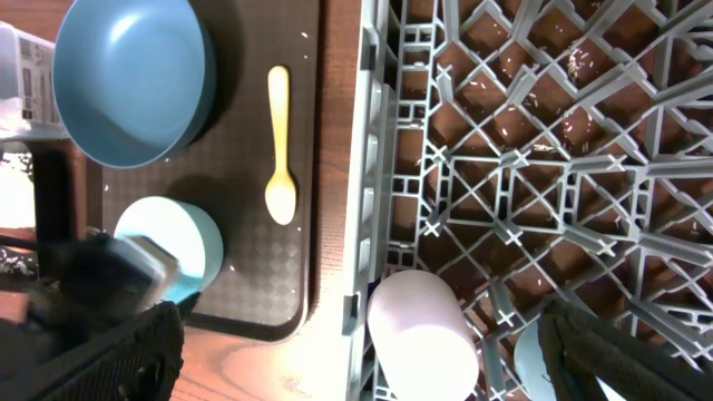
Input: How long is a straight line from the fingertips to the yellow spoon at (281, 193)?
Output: 0.288m
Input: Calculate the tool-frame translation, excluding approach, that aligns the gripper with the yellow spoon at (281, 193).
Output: left by 0.075m / down by 0.077m
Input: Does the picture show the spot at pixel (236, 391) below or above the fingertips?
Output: below
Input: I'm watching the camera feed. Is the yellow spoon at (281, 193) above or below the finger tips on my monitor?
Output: above
